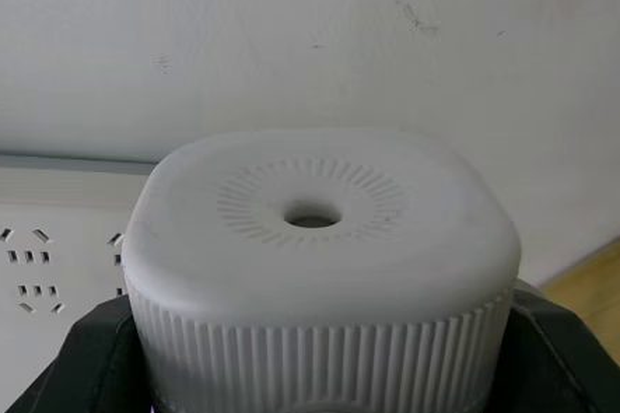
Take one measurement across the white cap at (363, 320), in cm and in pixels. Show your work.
Real span ≈ 5.1 cm
Edges: (136, 320), (504, 320)
Span in pixels = 504 − 136 = 368 px
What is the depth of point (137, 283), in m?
0.075
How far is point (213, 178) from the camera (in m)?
0.091
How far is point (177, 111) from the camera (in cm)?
20.1
